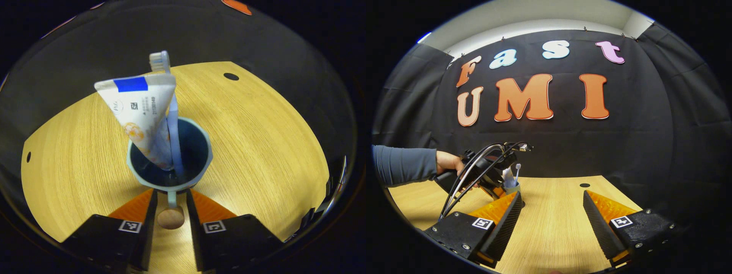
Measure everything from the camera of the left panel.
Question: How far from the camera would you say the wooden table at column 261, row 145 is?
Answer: Somewhere near 28.9 cm.

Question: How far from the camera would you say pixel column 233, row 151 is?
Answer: Somewhere near 27.9 cm.

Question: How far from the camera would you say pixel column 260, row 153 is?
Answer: Somewhere near 27.5 cm.

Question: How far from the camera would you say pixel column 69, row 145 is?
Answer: Somewhere near 27.1 cm.

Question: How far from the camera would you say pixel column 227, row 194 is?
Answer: Somewhere near 22.3 cm.

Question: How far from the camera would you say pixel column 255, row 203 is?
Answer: Somewhere near 20.7 cm.

